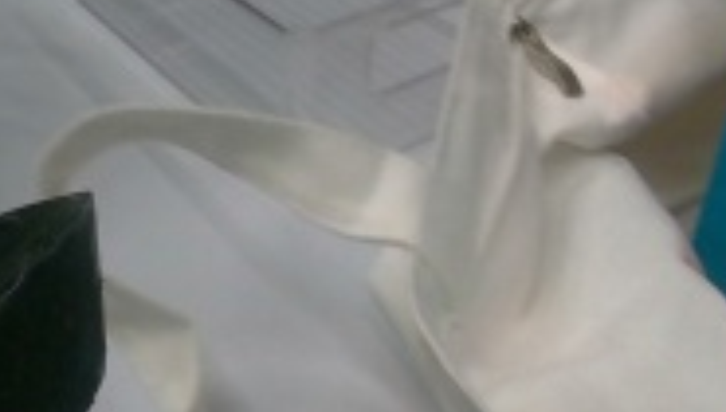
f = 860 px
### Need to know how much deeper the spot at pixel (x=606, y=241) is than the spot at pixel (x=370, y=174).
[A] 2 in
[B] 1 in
[A] 2 in

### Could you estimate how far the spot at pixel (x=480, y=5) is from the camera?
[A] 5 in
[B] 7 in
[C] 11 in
[C] 11 in

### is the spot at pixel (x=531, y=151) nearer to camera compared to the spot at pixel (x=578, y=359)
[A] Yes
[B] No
[B] No

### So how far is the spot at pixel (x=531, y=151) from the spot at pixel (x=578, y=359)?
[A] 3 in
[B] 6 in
[A] 3 in

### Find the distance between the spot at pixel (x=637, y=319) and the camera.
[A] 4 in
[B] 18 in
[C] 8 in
[C] 8 in

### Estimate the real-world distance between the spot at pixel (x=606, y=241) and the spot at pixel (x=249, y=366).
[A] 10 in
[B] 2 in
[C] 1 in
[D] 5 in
[D] 5 in

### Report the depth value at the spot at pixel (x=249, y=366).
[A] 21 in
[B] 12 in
[B] 12 in

